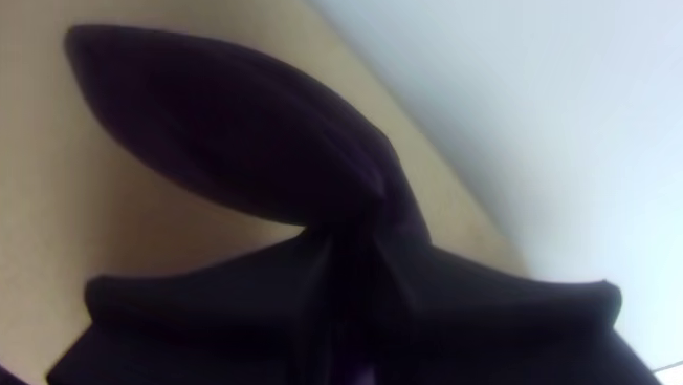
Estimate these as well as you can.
Input: As seen in the photo, which lies farther from the camera: the spot at (645, 204) or the spot at (174, 257)?
Output: the spot at (645, 204)
Input: The spot at (447, 13) — depth (cm)?
Output: 43 centimetres
Input: Which of the spot at (622, 3) and the spot at (521, 227) is the camera farther from?
Output: the spot at (521, 227)
Input: depth of the spot at (636, 113)
[cm]
Output: 34 centimetres
Input: What's the straight distance from the spot at (447, 13) over to the spot at (521, 227) (cm)?
Output: 36 centimetres
Input: From where this photo was taken, how far away is the spot at (625, 41) (cm)?
Output: 30 centimetres
